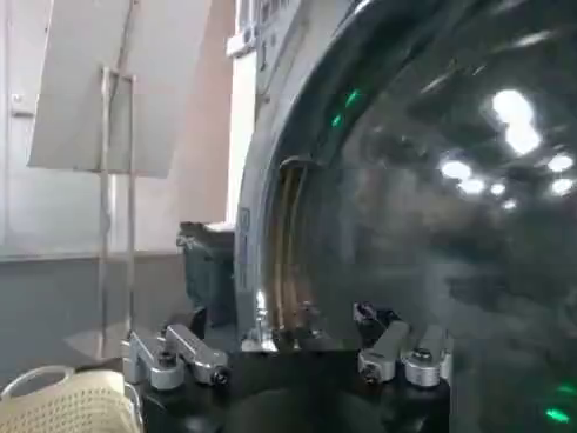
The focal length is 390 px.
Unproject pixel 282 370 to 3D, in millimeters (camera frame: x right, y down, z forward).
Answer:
(-2, 56, 141)

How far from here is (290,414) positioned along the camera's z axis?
12.3 centimetres

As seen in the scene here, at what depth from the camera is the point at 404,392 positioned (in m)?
0.131

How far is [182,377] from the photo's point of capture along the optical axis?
128 millimetres

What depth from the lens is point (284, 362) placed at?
0.482ft

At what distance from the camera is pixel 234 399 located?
12.3 centimetres

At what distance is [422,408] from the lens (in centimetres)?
12.7

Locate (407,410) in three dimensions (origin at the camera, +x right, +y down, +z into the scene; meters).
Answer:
(0.038, 0.062, 0.126)

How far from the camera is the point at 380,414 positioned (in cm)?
12.6

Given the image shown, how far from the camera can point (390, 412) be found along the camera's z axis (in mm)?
125

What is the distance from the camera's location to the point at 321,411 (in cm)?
12.3
